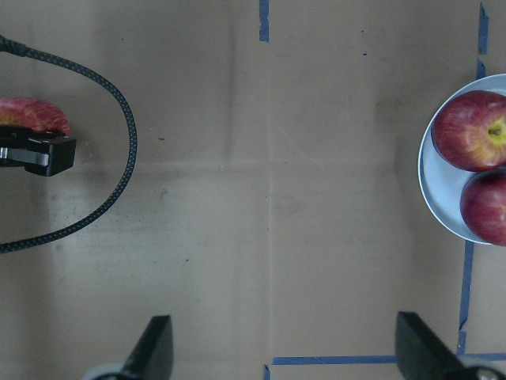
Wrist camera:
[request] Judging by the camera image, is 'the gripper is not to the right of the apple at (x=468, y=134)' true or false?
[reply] true
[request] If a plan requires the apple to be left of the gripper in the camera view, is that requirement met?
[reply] no
